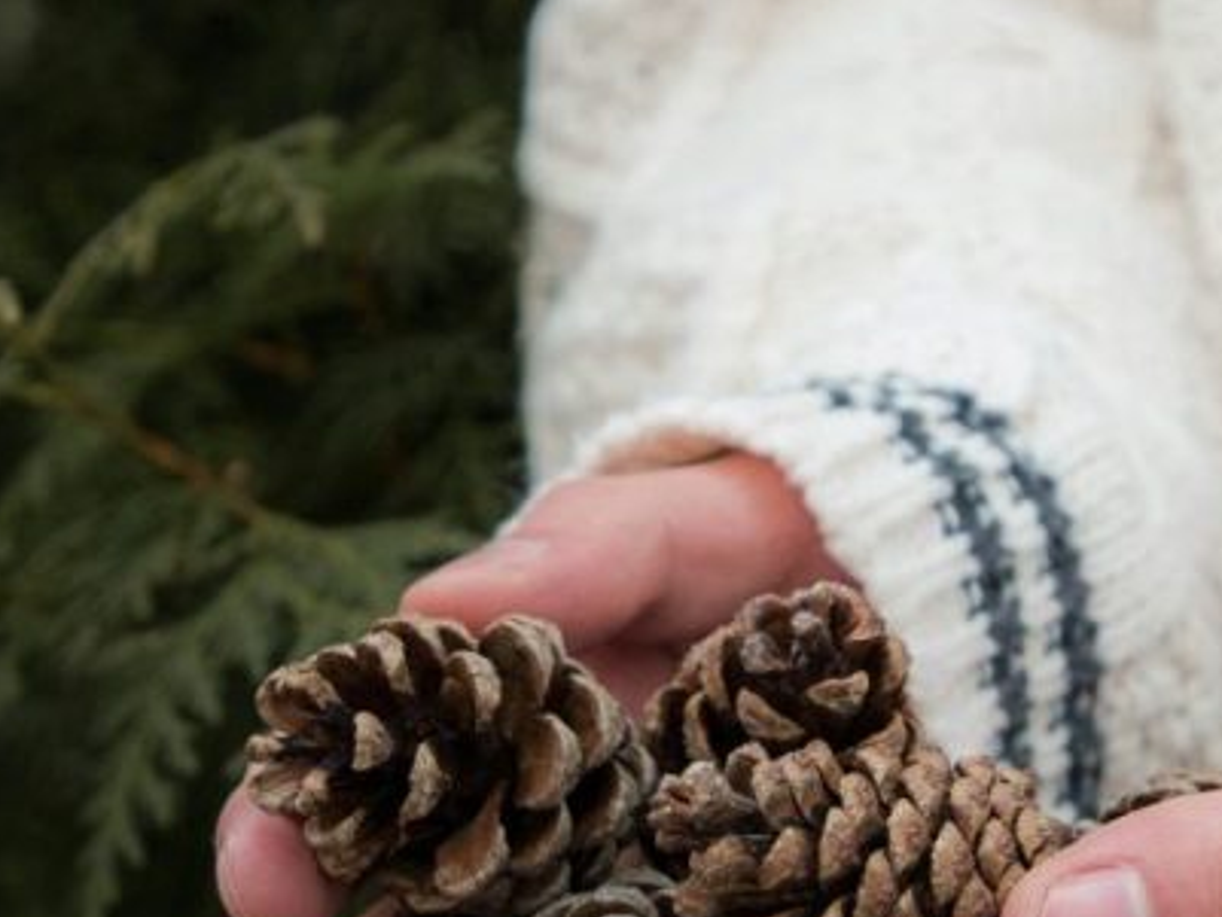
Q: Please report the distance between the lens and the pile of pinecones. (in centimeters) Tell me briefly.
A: Approximately 59.6 cm.
